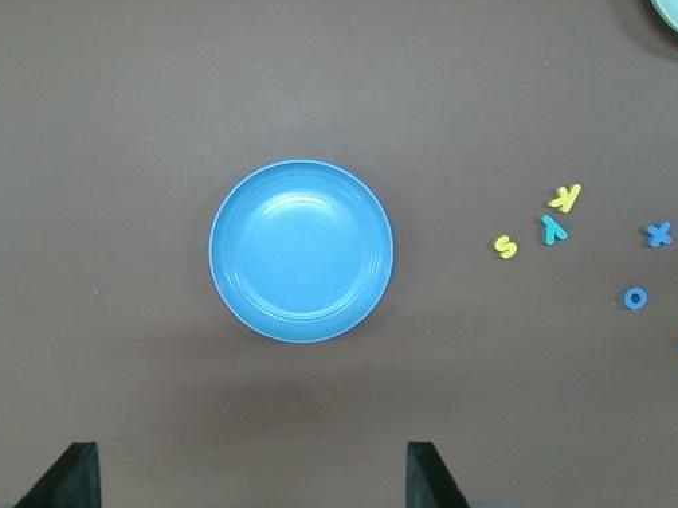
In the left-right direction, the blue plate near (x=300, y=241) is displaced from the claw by 0.02 m to the right.
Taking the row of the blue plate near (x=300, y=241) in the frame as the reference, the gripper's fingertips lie below it.
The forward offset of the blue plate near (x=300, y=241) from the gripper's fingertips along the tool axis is 0.41 m.
